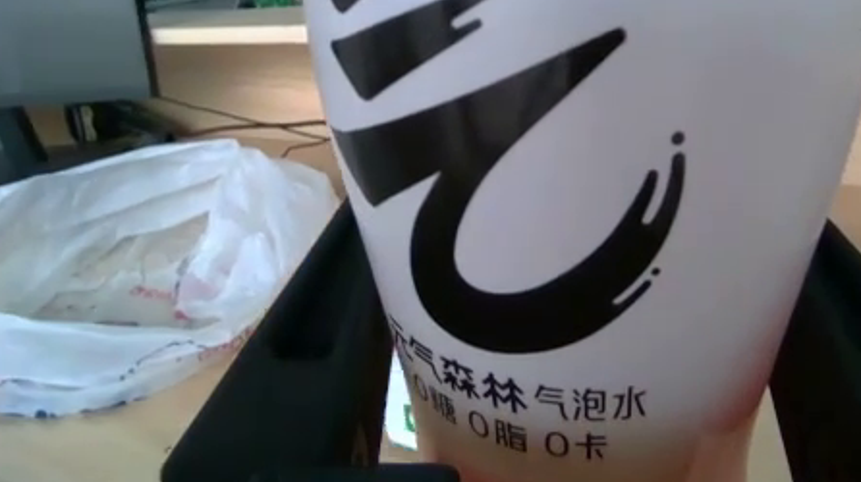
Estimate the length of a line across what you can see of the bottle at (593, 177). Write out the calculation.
True size ≈ 6.0 cm
Endpoints: (344, 177), (838, 177)
Size in pixels = 838 − 344 = 494 px
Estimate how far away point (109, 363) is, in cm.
39.9
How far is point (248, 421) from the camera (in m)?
0.070
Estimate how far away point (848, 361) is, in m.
0.078
